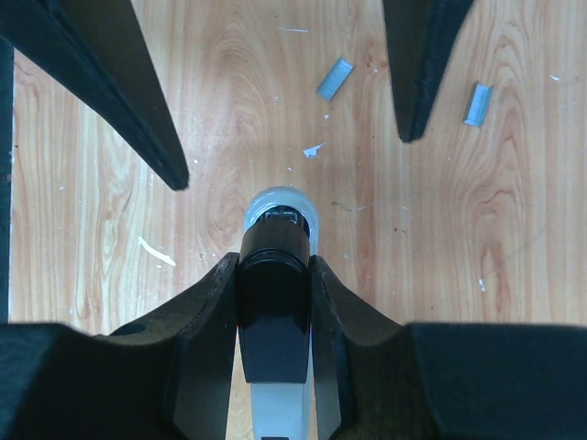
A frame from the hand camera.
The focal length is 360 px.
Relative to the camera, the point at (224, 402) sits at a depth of 112 millimetres.
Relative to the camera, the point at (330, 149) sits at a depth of 266 millimetres.
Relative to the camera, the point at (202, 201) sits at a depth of 265 millimetres.
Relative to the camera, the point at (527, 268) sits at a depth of 263 millimetres.
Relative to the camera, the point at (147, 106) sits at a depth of 112 millimetres.
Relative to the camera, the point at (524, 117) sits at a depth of 266 millimetres.
